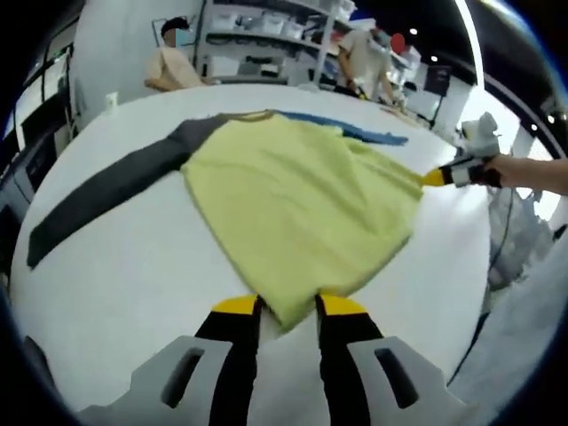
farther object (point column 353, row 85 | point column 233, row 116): point column 353, row 85
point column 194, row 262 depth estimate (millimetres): 136
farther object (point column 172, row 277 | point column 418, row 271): point column 418, row 271
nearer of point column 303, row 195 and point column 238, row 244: point column 238, row 244
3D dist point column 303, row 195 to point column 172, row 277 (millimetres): 158
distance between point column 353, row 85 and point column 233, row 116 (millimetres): 1308
